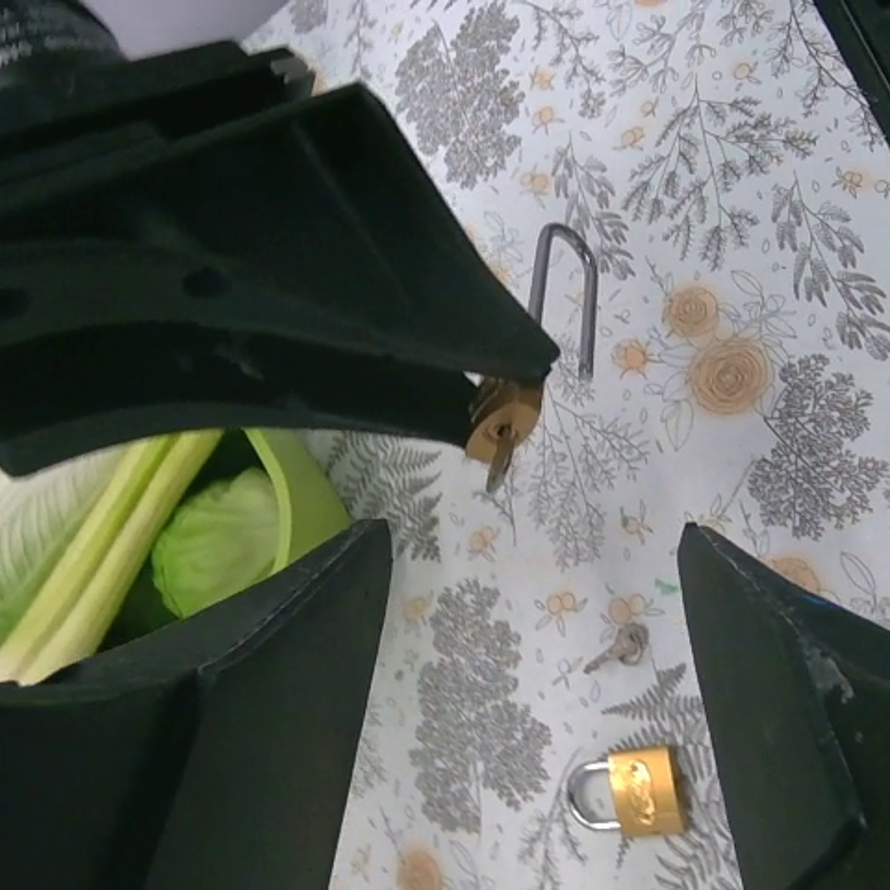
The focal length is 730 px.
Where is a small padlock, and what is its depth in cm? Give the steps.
Location: (649, 807)
Endpoints: (621, 752), (628, 837)
Size in the image = √((628 − 621)² + (837 − 752)²) = 85 px
Actual size ≈ 3.7 cm
Distance from the camera = focal length × actual size ÷ size in the image = 730 × 3.7 ÷ 85 = 31.8 cm
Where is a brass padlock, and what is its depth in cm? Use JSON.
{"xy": [505, 412], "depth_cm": 18.1}
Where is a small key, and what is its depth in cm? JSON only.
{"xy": [633, 638], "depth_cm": 35.2}
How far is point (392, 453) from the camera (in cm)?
45.7
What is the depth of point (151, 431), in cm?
18.0
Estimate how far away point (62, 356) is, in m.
0.17
